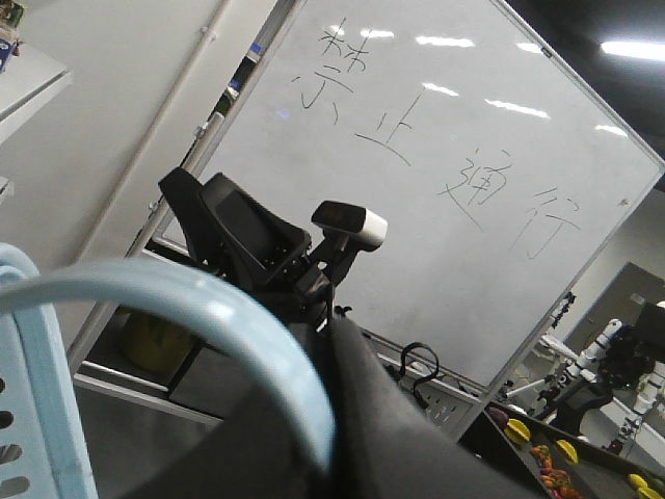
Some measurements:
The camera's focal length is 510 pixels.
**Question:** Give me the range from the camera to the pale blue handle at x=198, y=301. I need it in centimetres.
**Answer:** 7 centimetres

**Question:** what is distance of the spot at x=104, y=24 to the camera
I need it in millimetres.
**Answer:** 1081 millimetres

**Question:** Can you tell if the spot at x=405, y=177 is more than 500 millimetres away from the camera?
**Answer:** yes

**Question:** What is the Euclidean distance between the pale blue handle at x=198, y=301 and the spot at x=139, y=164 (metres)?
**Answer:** 1.21 metres

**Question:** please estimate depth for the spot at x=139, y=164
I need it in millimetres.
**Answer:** 1201 millimetres

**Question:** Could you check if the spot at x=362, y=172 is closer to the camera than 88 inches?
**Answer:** yes

